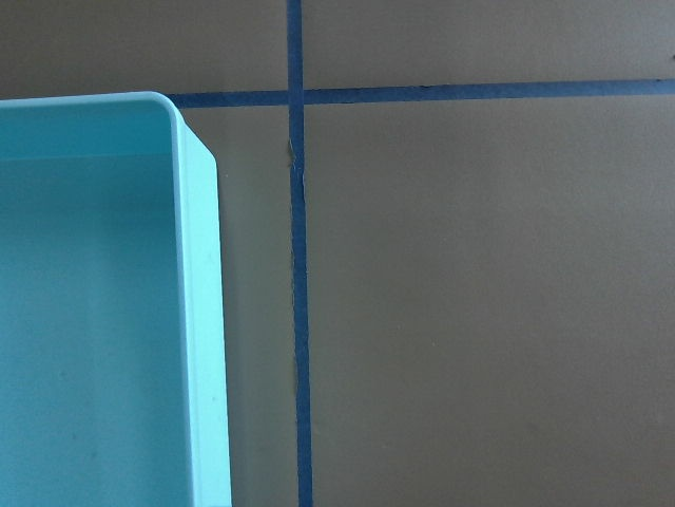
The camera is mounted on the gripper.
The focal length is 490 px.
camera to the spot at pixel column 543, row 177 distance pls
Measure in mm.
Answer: Maybe 337 millimetres.
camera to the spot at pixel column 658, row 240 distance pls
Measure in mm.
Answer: Maybe 337 millimetres.
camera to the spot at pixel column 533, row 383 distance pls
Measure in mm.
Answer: Maybe 341 millimetres.
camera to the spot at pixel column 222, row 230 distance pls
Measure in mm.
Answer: Maybe 341 millimetres.
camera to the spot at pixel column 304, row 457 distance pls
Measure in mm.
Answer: Maybe 345 millimetres.
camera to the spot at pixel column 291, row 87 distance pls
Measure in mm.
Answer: Maybe 337 millimetres.
